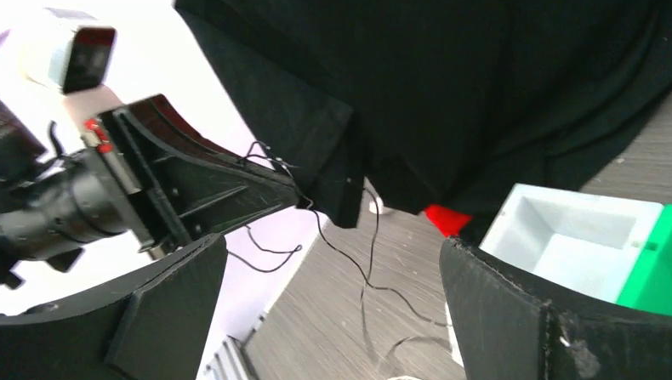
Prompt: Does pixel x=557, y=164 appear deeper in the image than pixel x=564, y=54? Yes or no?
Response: yes

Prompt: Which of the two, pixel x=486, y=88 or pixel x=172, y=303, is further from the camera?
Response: pixel x=486, y=88

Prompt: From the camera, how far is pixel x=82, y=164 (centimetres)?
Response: 24.5 centimeters

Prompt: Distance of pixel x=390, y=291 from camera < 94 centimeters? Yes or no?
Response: yes

